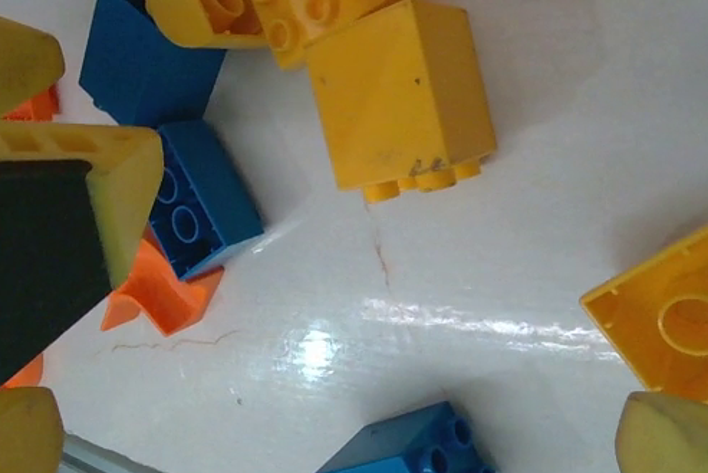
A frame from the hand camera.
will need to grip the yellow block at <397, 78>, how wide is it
Maybe 4.2 centimeters.
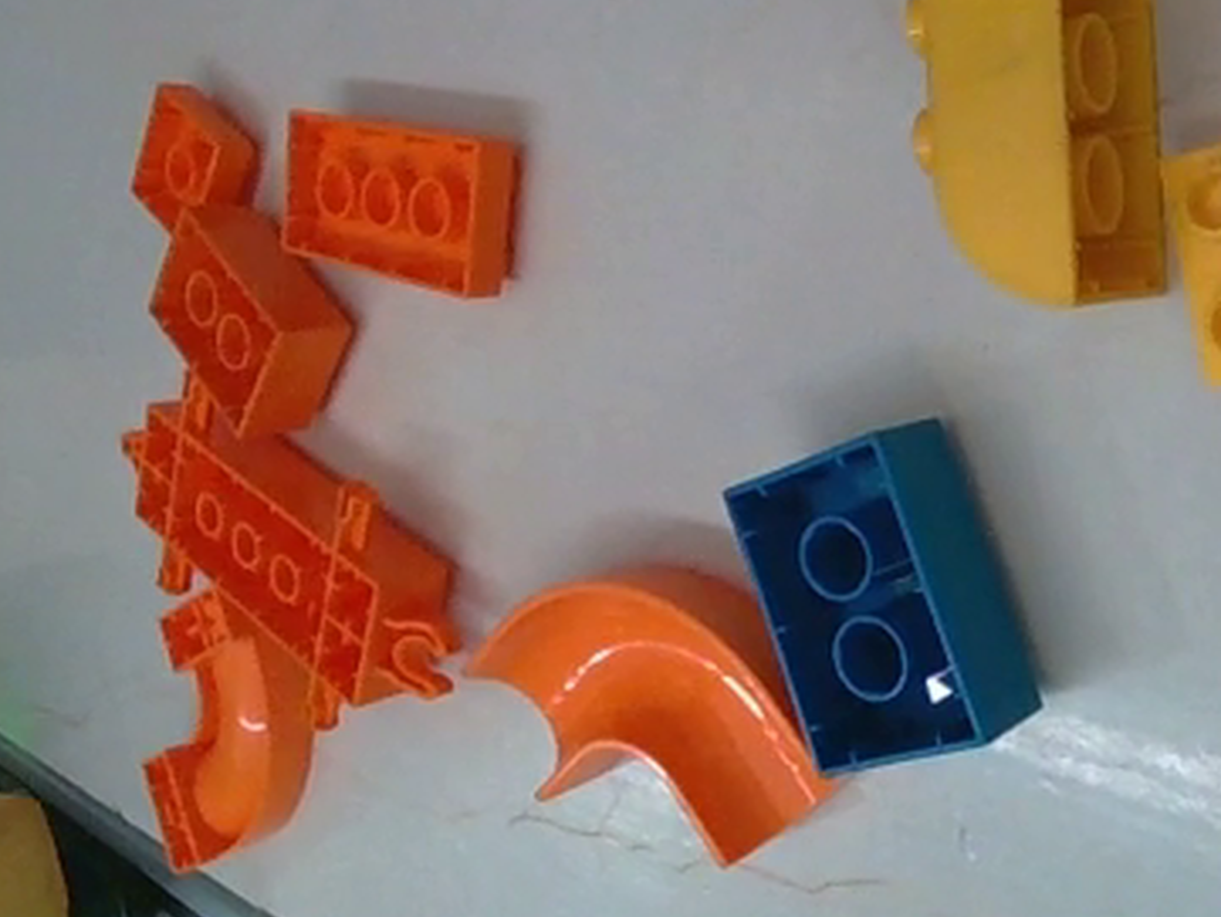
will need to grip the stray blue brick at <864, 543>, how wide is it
Maybe 3.7 centimeters.
